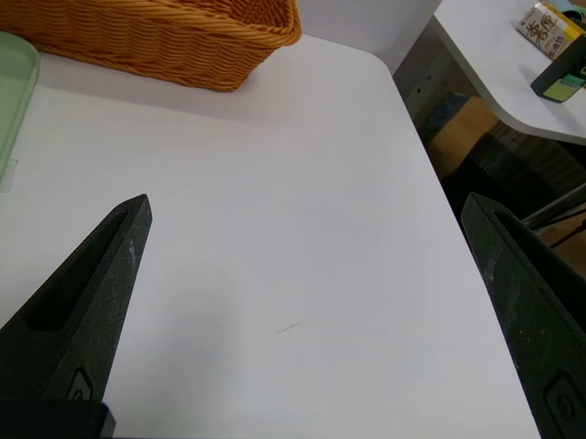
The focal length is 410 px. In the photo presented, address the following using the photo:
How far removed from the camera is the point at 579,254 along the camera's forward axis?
1.847 metres

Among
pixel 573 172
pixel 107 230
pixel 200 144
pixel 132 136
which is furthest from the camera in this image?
pixel 573 172

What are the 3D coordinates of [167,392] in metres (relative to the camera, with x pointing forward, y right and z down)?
(0.228, -0.072, 0.099)

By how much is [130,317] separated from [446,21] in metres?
0.782

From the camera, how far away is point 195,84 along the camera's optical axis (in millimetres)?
393

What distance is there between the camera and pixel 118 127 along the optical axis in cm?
33.0

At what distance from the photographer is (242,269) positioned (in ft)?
0.972

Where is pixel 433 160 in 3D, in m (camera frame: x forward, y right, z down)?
(1.851, 0.619, -0.259)

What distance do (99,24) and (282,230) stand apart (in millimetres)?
224

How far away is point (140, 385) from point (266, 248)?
13.2cm

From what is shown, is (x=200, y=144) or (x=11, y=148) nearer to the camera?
(x=11, y=148)

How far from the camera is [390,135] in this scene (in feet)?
1.561

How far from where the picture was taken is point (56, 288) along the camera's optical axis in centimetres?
8.0

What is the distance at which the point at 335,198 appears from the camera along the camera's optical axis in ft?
1.240

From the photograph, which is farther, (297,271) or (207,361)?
(297,271)

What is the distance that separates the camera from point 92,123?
323 millimetres

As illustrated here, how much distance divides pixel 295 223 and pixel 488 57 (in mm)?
608

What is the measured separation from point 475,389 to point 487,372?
22mm

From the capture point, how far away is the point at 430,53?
2.914 ft

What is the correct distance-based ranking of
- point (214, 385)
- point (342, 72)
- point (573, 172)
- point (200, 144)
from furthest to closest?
1. point (573, 172)
2. point (342, 72)
3. point (200, 144)
4. point (214, 385)

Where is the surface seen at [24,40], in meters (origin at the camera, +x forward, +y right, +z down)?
(0.330, -0.225, -0.150)

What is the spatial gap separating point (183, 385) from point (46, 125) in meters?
0.223

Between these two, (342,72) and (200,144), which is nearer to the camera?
(200,144)
